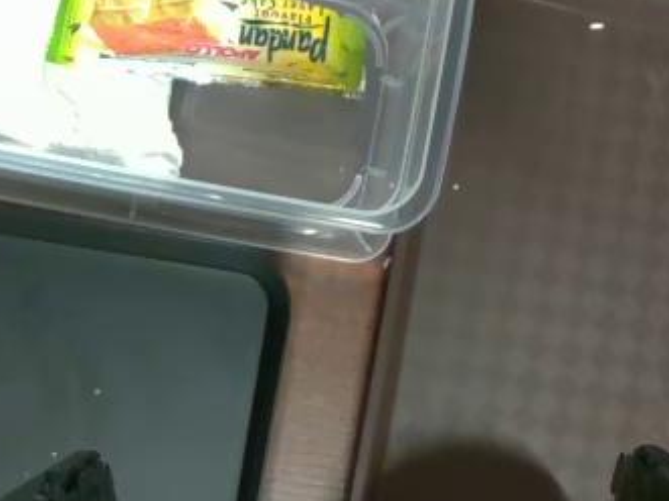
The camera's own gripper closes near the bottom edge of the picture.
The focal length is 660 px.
### Should the end effector go left or right so it's aligned with the dark brown serving tray near (631,259)?
right

### distance from camera to the dark brown serving tray near (631,259)?
about 0.333 m

